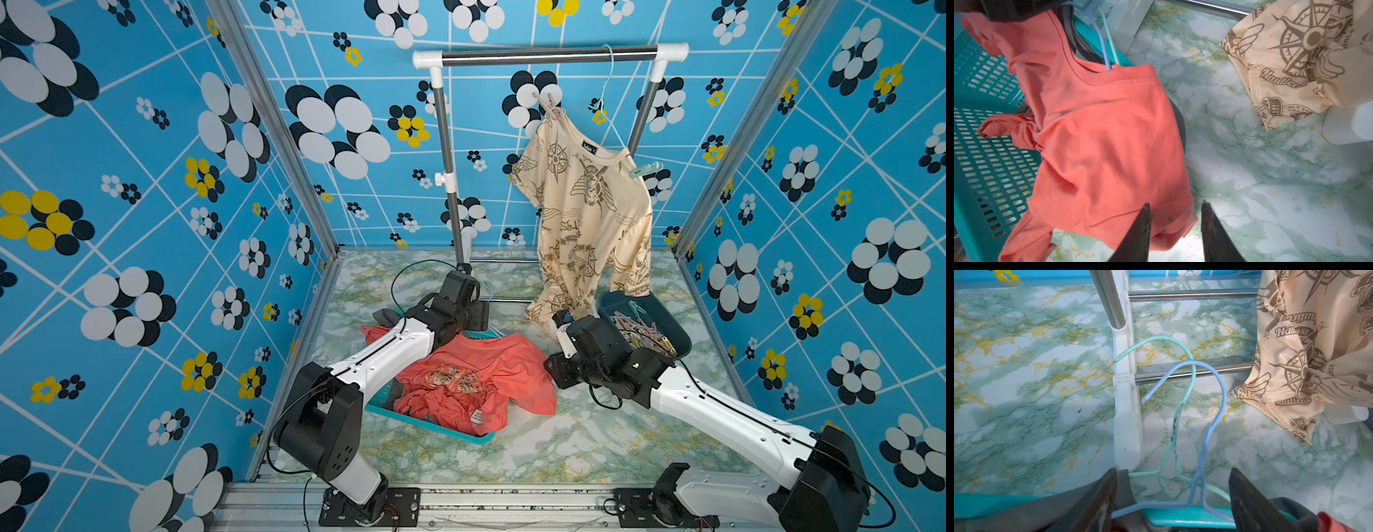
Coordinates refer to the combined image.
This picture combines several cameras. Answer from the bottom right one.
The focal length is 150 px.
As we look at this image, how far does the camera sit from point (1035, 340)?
0.259 m

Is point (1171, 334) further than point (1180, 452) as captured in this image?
Yes

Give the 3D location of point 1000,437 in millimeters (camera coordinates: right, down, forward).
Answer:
(-245, 59, 210)

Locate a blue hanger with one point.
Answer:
(1224, 392)

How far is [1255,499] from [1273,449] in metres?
0.236

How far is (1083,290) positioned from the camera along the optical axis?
0.990 ft

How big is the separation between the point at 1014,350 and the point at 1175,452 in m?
0.315

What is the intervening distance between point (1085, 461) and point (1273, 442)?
30.9cm

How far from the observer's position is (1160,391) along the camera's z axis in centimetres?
26.1

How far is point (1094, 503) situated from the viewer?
7.0 centimetres

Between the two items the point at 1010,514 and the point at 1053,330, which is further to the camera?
the point at 1053,330

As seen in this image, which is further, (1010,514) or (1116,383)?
(1116,383)

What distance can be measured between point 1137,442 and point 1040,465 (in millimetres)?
145

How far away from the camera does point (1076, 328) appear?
0.275 metres

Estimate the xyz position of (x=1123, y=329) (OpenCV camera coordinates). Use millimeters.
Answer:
(-71, -90, 221)

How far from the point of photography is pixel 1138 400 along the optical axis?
0.226 metres

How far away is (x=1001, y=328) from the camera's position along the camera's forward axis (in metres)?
0.257

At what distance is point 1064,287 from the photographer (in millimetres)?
298
